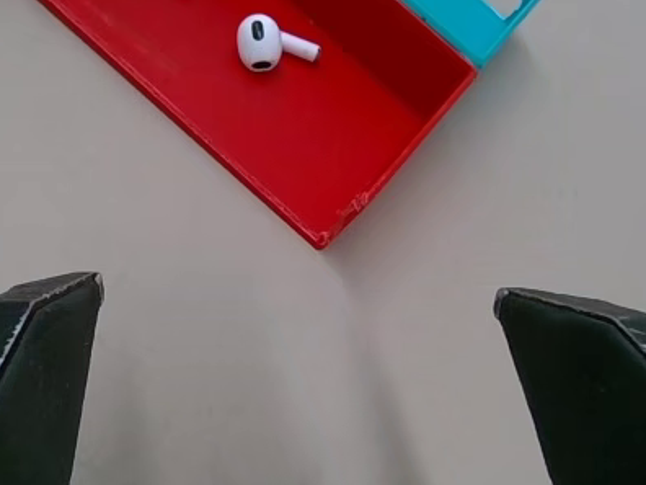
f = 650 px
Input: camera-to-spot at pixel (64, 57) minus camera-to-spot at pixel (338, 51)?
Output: -4.2 cm.
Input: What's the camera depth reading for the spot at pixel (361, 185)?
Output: 22.6 cm.
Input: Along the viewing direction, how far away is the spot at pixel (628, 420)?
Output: 7.4 cm.
